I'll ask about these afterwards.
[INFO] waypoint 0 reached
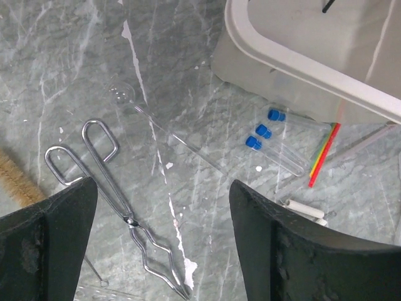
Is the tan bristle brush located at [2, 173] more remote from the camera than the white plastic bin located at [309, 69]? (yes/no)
yes
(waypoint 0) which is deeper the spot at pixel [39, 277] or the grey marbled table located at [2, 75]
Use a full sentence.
When the spot at pixel [39, 277] and the grey marbled table located at [2, 75] are compared by camera distance, the farther is the grey marbled table located at [2, 75].
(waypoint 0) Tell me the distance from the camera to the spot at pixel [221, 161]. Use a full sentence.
The image puts the spot at pixel [221, 161] at a depth of 335 mm.
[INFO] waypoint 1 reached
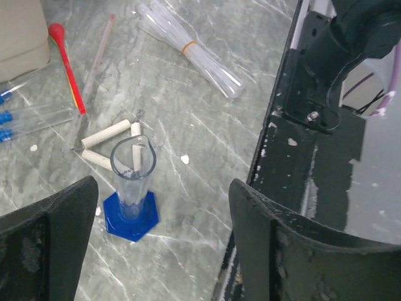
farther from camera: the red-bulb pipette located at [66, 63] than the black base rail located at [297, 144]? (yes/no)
no
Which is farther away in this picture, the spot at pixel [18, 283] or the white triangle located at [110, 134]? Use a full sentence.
Of the spot at pixel [18, 283] and the white triangle located at [110, 134], the one farther from the camera is the white triangle located at [110, 134].
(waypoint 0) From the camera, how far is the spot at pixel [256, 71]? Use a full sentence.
Measured from the camera, the spot at pixel [256, 71] is 244 mm away.
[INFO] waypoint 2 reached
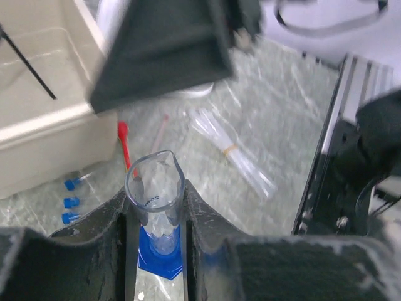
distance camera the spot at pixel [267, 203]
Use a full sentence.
The estimated depth of the spot at pixel [267, 203] from the camera is 386 mm.
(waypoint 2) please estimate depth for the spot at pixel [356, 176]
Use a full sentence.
The range from the camera to the spot at pixel [356, 176] is 390 mm.
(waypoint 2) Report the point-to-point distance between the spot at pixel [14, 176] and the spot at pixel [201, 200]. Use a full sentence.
The vector from the spot at pixel [14, 176] to the spot at pixel [201, 200] has a length of 260 mm.
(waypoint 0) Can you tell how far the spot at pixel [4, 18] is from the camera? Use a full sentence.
The spot at pixel [4, 18] is at a depth of 276 mm.
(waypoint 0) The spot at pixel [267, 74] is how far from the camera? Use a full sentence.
The image puts the spot at pixel [267, 74] at a depth of 241 mm.
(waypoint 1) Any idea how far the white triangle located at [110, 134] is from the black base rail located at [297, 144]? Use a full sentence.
The distance from the white triangle located at [110, 134] to the black base rail located at [297, 144] is 221 mm.
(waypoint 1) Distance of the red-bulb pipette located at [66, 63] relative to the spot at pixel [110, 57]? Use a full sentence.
The estimated distance from the red-bulb pipette located at [66, 63] to the spot at pixel [110, 57] is 53 mm.
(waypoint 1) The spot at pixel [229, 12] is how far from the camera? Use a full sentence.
The scene depth at the spot at pixel [229, 12] is 400 mm.
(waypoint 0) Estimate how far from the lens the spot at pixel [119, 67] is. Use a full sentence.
From the lens, the spot at pixel [119, 67] is about 306 mm away.
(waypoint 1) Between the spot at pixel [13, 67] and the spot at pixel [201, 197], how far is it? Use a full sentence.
From the spot at pixel [201, 197] to the spot at pixel [13, 67] it is 241 mm.
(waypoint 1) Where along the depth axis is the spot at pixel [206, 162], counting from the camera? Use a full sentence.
The image puts the spot at pixel [206, 162] at a depth of 306 mm.
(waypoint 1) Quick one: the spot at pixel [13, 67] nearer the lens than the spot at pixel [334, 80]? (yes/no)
yes
